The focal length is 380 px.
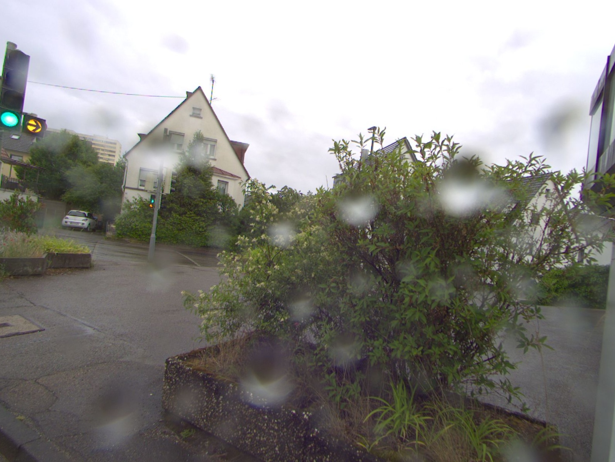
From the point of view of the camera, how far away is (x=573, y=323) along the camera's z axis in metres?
7.80

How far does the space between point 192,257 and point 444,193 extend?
19113mm

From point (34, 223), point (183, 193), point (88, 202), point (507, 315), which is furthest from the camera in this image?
point (88, 202)

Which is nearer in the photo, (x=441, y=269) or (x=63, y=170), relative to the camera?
(x=441, y=269)

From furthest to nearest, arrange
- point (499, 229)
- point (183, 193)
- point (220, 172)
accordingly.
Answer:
point (220, 172) > point (183, 193) > point (499, 229)

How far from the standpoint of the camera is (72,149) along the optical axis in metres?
37.9

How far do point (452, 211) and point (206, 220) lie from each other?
24.2 m

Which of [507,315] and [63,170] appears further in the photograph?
[63,170]

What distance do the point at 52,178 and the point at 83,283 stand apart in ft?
119

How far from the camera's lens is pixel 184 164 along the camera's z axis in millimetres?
25282

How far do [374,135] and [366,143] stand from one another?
105 mm

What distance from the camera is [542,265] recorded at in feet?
7.34

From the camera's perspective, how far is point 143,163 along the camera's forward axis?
2675 cm

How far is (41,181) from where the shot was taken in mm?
36447

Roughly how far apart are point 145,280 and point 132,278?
0.28 meters

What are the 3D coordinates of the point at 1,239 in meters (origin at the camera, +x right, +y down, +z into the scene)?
(-5.71, 0.16, 7.21)

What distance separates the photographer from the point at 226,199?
25081mm

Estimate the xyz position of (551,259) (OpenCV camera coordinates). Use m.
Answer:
(1.45, 0.16, 2.21)

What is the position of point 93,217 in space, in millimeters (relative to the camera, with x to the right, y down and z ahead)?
(-16894, -1020, 30367)

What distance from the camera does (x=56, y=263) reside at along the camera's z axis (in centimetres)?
816

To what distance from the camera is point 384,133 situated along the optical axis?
2337 millimetres

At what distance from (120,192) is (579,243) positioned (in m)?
33.8
